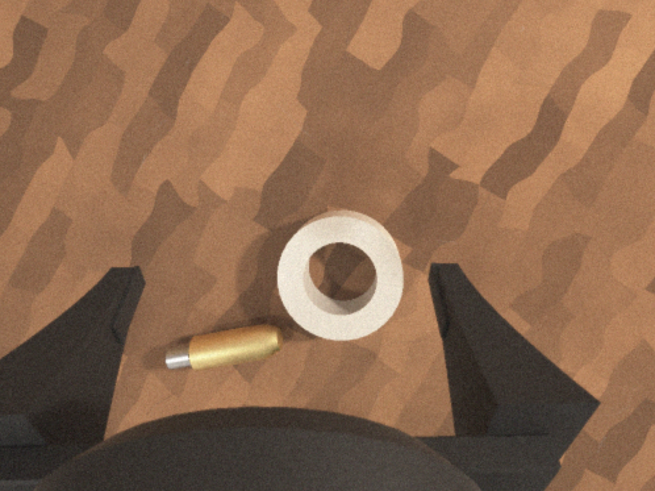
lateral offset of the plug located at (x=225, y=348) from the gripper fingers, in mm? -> 37 mm left
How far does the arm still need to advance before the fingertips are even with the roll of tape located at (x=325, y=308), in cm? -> about 4.8 cm
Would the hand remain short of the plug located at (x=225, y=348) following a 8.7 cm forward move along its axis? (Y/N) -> N
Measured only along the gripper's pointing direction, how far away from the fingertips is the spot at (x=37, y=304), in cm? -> about 6.8 cm
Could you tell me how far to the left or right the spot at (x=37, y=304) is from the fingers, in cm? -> 13.4 cm left
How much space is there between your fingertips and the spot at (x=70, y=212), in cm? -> about 15.9 cm
